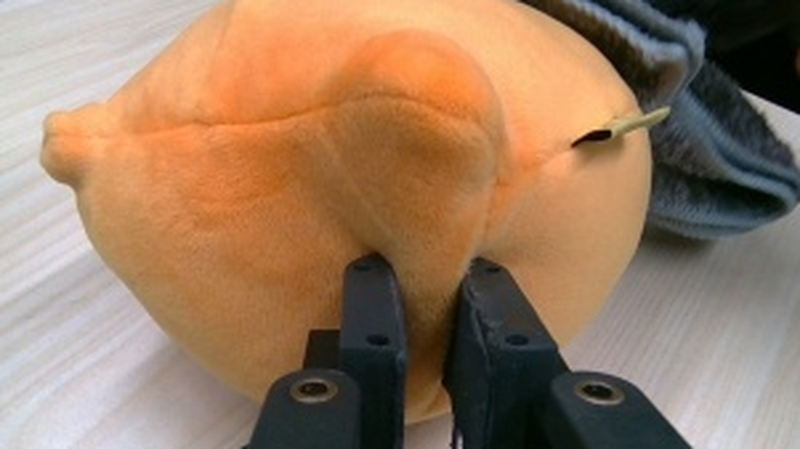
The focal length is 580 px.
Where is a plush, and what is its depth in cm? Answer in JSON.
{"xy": [354, 120], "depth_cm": 8.9}
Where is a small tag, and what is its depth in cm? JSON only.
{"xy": [620, 126], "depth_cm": 10.6}
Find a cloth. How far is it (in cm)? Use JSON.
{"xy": [729, 181], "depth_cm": 18.1}
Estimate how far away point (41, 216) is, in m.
0.21
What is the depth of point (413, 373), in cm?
10.5
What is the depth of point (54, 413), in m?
0.16
